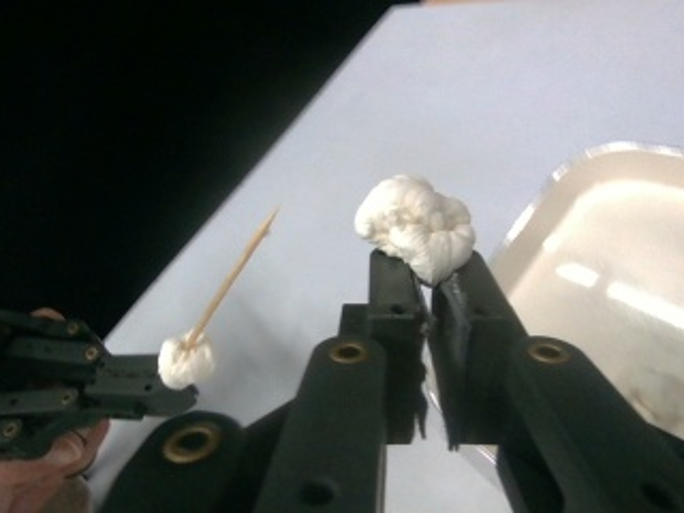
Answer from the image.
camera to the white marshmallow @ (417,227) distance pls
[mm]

Around 100 millimetres

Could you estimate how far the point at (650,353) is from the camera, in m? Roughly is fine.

Around 0.17 metres

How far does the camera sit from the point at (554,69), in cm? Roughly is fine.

Around 29 centimetres

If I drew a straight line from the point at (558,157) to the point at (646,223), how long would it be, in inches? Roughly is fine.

Around 3 inches

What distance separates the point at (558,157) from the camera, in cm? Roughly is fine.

Around 25 centimetres

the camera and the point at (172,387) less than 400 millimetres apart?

Yes

